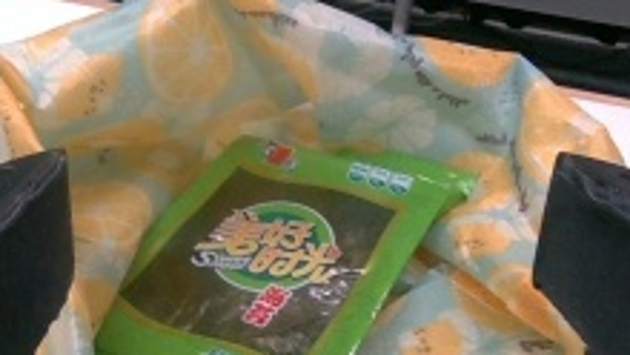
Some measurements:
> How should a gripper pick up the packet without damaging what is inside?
Grip it gently by an edge and avoid squeezing the middle.
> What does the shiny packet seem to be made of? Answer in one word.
Plastic
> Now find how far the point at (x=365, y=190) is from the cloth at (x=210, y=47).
3.6 inches
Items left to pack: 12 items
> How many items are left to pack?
12 items
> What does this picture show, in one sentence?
A green packet with a dark centre and Chinese lettering lies on a crumpled, fruit-patterned sheet, with two black gripper fingers at the sides.
